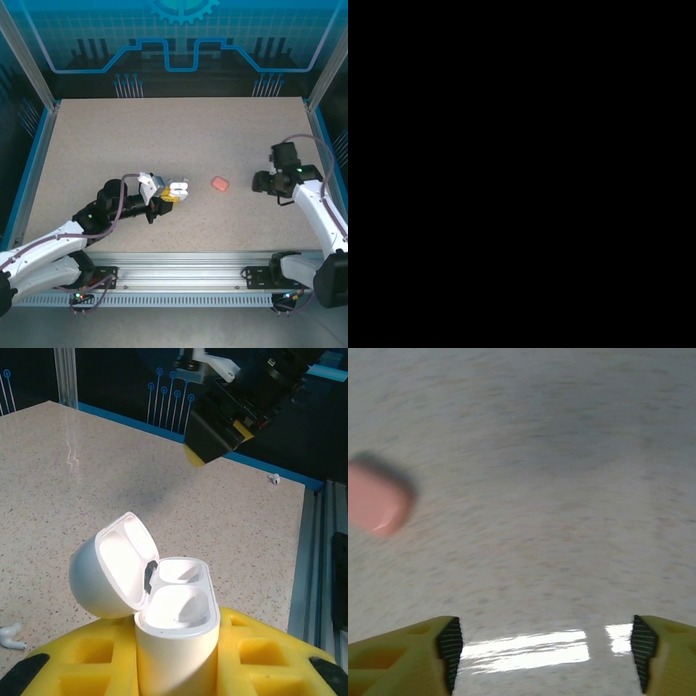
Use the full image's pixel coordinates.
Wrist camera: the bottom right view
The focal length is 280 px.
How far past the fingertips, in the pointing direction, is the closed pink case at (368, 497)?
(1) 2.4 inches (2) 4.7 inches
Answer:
2
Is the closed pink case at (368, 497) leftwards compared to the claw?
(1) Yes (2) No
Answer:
1
